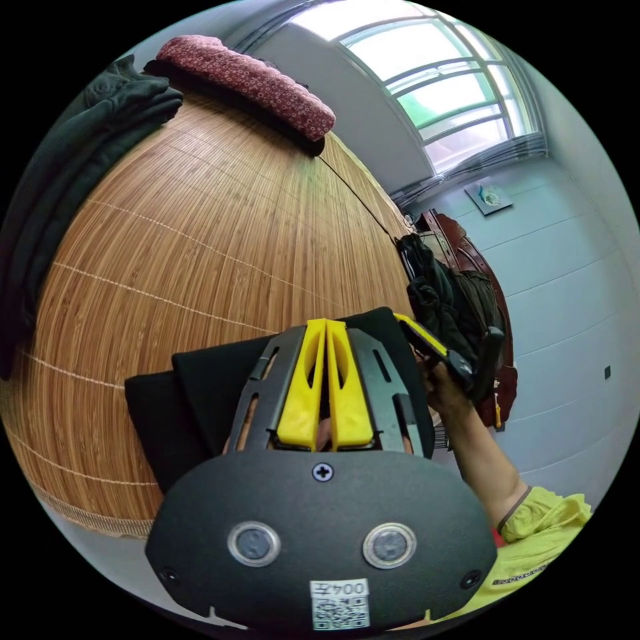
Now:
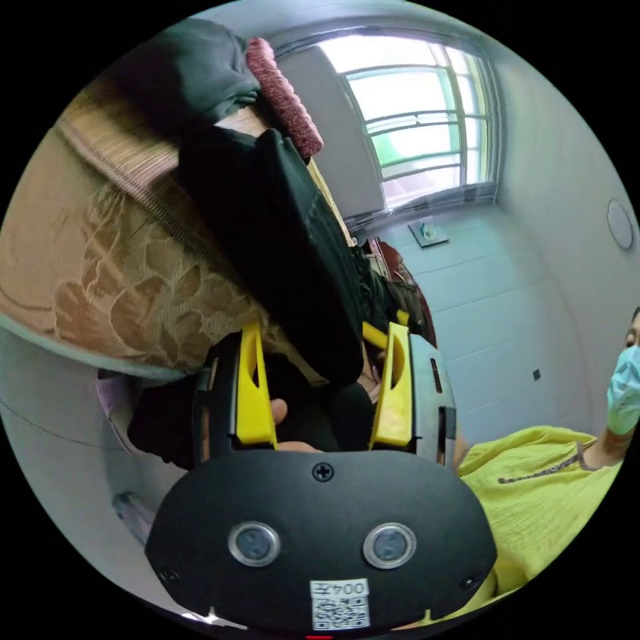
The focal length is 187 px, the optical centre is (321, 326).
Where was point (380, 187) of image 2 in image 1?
[423, 152]
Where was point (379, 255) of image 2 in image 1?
[439, 231]
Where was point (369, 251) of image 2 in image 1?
[427, 228]
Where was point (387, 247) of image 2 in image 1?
[445, 219]
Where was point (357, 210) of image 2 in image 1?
[403, 181]
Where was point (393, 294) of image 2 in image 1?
[464, 291]
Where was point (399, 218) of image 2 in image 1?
[453, 183]
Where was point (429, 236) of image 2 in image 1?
[491, 201]
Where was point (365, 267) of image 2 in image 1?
[426, 262]
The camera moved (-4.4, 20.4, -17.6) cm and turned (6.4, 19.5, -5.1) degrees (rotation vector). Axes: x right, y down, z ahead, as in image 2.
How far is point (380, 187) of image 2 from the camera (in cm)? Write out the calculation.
Match in image 1: (423, 152)
Lens distortion: too large to triangulate
Depth ≈ 229.1 cm
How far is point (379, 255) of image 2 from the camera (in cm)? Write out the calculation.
Match in image 1: (439, 231)
Lens distortion: too large to triangulate
Depth ≈ 250.3 cm
